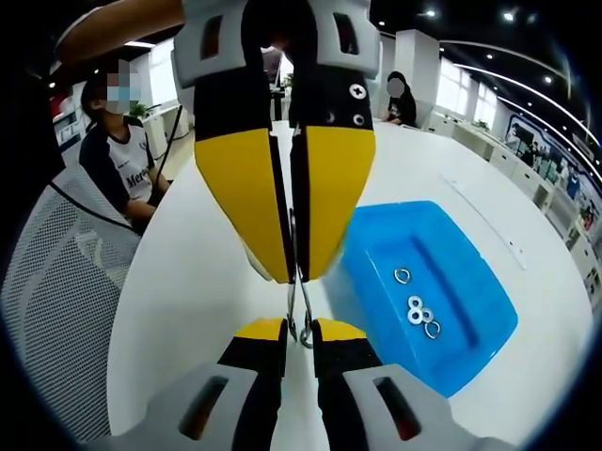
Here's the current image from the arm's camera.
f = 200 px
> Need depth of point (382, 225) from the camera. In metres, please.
roughly 0.191 metres
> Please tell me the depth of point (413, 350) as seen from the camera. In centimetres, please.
roughly 8.5 centimetres
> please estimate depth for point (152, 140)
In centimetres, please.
roughly 223.6 centimetres
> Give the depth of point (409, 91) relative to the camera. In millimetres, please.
roughly 1557 millimetres
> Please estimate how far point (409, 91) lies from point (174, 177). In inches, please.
roughly 112.2 inches
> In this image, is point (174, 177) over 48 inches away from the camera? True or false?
true
